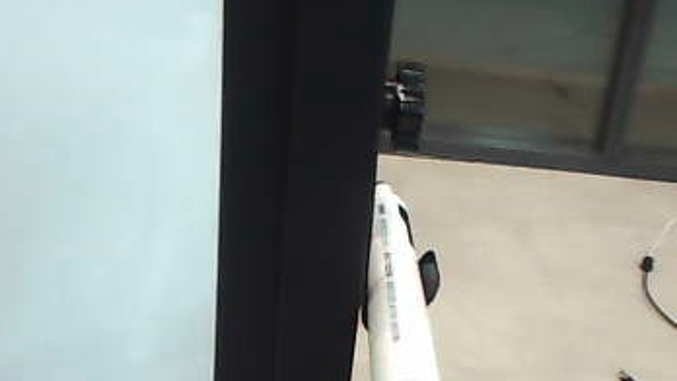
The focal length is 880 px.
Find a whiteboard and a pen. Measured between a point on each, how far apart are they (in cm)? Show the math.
Whiteboard: pixel (34, 207), depth ≈ 21.2 cm
Pen: pixel (397, 331), depth ≈ 20.4 cm
Offset in the image plane ≈ 9.2 cm
Depth offset = 21.2 - 20.4 = 0.8 cm
Total distance = √(offset in the image plane² + depth offset²) = √(9.2² + 0.8²) = 9.2 cm
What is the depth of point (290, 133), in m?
0.20
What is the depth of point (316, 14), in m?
0.18
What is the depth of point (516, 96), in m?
2.25
